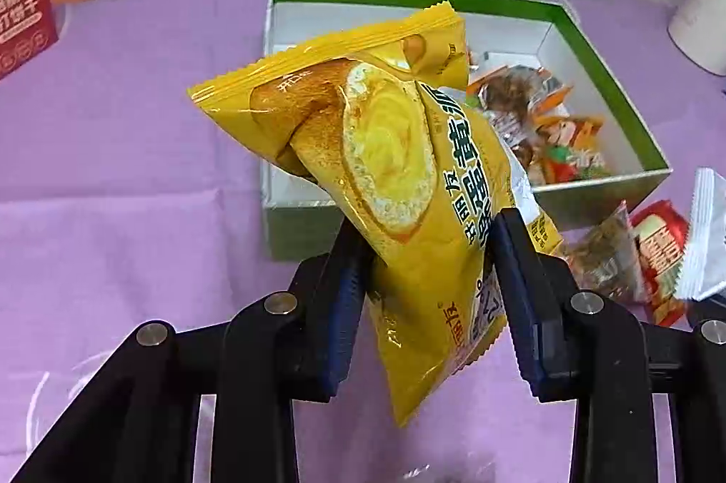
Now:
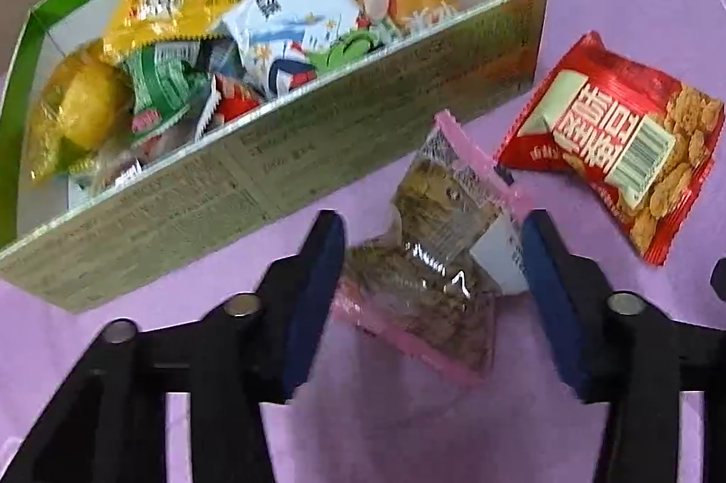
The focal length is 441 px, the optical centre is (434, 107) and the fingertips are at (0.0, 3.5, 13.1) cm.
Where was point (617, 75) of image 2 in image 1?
[680, 228]
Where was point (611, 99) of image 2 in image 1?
[673, 239]
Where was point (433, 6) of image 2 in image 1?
[592, 150]
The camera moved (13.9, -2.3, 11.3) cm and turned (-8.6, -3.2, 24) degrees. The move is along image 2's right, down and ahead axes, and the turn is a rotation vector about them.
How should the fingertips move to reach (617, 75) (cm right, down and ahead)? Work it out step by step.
Match in image 1: (680, 228)
Lens distortion: too large to triangulate
Depth by eye: about 17.2 cm
Right of the camera: about 7.6 cm
Down from the camera: about -1.3 cm
Offset = (right, down, depth) - fingertips = (7.6, -1.3, 17.2) - (0.0, 3.5, 13.1) = (7.6, -4.8, 4.1) cm
If I closed now, would that point be between the fingertips? no
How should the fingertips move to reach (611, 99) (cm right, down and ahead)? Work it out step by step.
Match in image 1: (673, 239)
Lens distortion: too large to triangulate
Depth by eye: about 16.8 cm
Right of the camera: about 7.1 cm
Down from the camera: about -0.3 cm
Offset = (right, down, depth) - fingertips = (7.1, -0.3, 16.8) - (0.0, 3.5, 13.1) = (7.1, -3.8, 3.7) cm
If I closed now, would that point be between the fingertips? no
